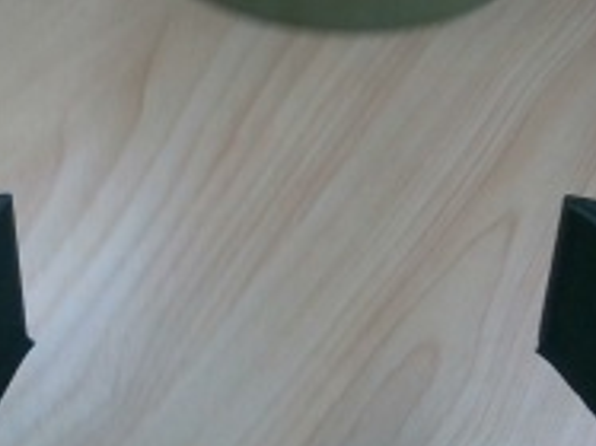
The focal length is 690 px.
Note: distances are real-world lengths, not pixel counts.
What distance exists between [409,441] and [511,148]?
10.0 cm

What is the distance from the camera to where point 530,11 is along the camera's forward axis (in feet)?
0.854

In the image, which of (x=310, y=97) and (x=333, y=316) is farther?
(x=310, y=97)

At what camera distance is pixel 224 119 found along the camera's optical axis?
0.220 meters

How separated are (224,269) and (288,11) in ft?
0.334

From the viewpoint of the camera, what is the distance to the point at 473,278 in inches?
7.57

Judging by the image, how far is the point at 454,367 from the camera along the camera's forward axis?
0.177m

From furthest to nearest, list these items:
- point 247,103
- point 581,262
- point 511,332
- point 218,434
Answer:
1. point 247,103
2. point 511,332
3. point 218,434
4. point 581,262

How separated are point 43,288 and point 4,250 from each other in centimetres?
10.3

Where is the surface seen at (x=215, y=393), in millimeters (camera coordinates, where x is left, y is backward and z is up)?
(21, -169, -42)

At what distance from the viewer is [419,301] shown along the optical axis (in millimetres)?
188

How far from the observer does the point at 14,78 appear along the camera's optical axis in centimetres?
22.7

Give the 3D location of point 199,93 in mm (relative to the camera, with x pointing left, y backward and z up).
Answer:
(33, -226, 42)

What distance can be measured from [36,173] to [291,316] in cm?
9.0

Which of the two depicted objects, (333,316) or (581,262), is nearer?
(581,262)

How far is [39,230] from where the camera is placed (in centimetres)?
19.3

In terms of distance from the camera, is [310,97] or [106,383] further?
[310,97]

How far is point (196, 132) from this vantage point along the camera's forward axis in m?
0.216

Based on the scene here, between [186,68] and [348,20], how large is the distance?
58 millimetres

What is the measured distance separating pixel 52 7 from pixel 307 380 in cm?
16.9

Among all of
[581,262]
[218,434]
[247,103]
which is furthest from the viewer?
[247,103]

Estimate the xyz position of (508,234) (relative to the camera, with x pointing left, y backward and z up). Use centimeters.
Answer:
(-5.8, -20.1, -0.3)

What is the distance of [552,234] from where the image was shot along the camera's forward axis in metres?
0.202
